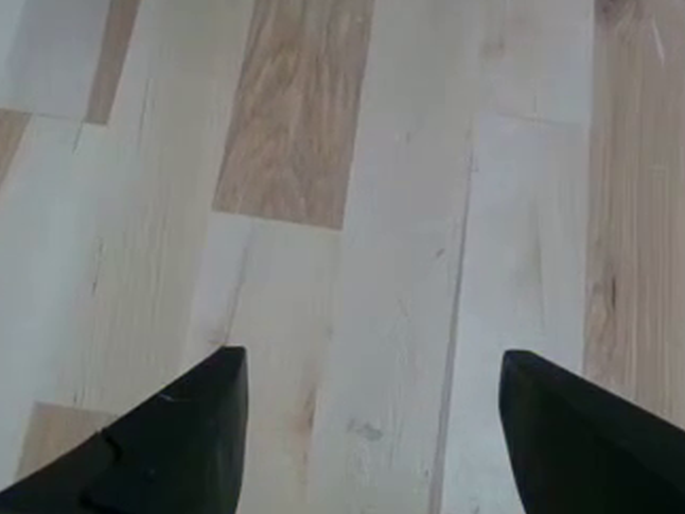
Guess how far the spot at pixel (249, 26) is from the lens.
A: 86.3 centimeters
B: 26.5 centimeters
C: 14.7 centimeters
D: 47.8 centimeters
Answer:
B
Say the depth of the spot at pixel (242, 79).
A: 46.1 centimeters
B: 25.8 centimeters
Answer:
B
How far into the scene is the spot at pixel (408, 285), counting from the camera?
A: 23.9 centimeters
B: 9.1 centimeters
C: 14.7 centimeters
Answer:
A
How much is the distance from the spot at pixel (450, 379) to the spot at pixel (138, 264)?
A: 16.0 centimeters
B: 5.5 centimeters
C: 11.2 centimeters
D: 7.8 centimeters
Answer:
C
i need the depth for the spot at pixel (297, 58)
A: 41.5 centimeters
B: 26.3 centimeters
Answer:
B
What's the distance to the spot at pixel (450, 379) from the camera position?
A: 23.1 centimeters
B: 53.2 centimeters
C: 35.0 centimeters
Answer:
A
